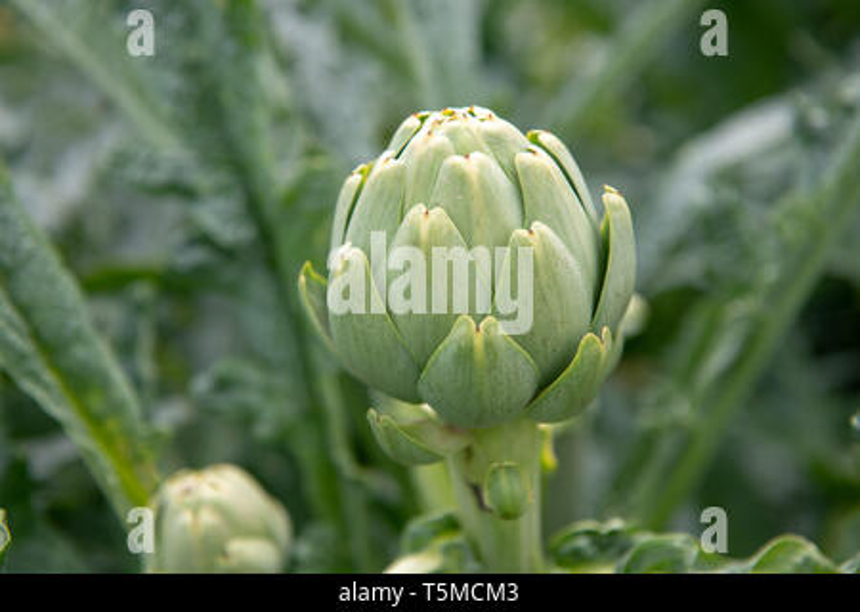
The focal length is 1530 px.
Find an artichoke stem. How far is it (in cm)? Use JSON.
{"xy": [474, 509], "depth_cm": 46.1}
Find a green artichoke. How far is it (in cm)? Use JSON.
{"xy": [473, 329], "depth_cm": 40.0}
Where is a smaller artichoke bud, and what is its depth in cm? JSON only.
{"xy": [218, 524], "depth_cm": 49.2}
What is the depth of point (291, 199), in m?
0.55
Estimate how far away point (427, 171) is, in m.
0.41
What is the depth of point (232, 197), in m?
0.57
